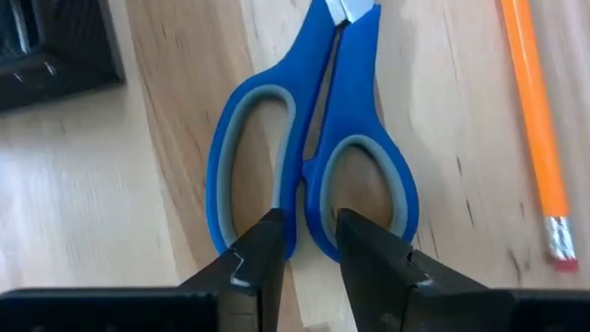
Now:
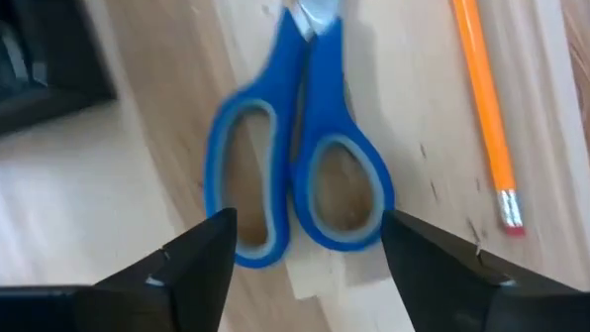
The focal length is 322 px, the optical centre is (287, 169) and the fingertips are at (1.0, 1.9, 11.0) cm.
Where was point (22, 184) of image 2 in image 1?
[11, 174]
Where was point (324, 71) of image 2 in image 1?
[353, 64]
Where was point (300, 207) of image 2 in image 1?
[311, 214]
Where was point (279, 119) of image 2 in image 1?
[298, 109]
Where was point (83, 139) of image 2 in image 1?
[83, 125]
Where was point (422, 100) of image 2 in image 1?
[460, 108]
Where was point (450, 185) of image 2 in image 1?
[489, 207]
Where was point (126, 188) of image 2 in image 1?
[123, 183]
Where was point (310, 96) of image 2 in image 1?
[335, 90]
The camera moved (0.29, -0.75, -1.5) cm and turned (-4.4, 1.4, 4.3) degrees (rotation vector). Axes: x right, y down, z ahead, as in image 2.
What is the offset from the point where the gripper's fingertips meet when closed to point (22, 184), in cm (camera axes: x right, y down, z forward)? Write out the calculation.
Same point in image 1: (11, 174)
Lens distortion: small
Without the rotation = (11, 174) rotated by (4.4, -1.4, -4.3) degrees = (-2, 171)
Disparity in x = -2 − 22 = -24 px
Pixels from centre = -2 − 287 = -289 px
Depth = (focal length × move right − pixels from centre × move ahead) / disparity = (322 × 0.29 − (-289) × (-1.5)) / (-24) = (93.38 − 433.5) / (-24) = -340.12 / (-24) = 14.2 cm
Right of the camera ≈ -11.9 cm
Down from the camera ≈ 0.7 cm
From the fingertips = (right, down, depth) − fingertips = (-11.9, 0.7, 14.2) − (1.0, 1.9, 11.0) = (-12.9, -1.2, 3.2) cm
Between the fingers? no
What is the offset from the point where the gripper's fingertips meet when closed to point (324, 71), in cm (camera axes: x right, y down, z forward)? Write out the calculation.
Same point in image 1: (353, 64)
Lens distortion: small
Without the rotation = (353, 64) rotated by (4.4, -1.4, -4.3) degrees = (337, 32)
Disparity in y = 32 − 71 = -39 px
Pixels from centre = 32 − 169 = -137 px
Depth = (focal length × move down − pixels from centre × move ahead) / disparity = (322 × (-0.75) − (-137) × (-1.5)) / (-39) = (-241.5 − 205.5) / (-39) = -447 / (-39) = 11.5 cm
Right of the camera = (x − centre x) × depth / focal length = (324 − 287) × 11.5 / 322 = 1.3 cm
Down from the camera = (y − centre y) × depth / focal length = (71 − 169) × 11.5 / 322 = -3.5 cm
From the fingertips = (right, down, depth) − fingertips = (1.3, -3.5, 11.5) − (1.0, 1.9, 11.0) = (0.3, -5.4, 0.5) cm
Between the fingers? no
